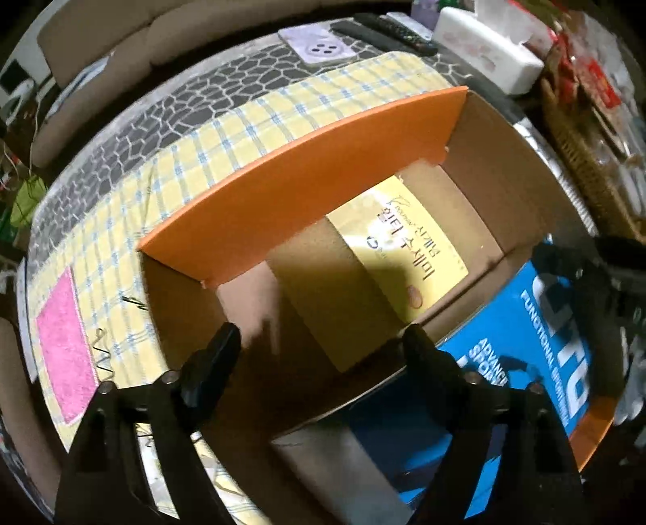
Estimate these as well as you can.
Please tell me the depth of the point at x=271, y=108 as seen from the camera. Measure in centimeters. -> 23.8 cm or so.
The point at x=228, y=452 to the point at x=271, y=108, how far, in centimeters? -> Looks like 30.1 cm.
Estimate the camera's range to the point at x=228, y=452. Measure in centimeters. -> 8.3 cm from the camera.
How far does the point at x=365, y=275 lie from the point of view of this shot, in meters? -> Roughly 0.185 m.
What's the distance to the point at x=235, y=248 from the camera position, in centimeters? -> Somewhere near 15.3 cm.
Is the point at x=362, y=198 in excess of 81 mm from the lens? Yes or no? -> yes
